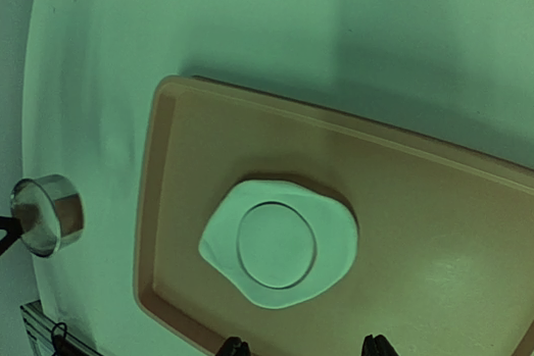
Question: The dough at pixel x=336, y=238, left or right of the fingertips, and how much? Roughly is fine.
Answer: 17 millimeters right

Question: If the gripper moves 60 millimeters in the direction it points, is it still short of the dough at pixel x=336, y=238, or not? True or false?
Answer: True

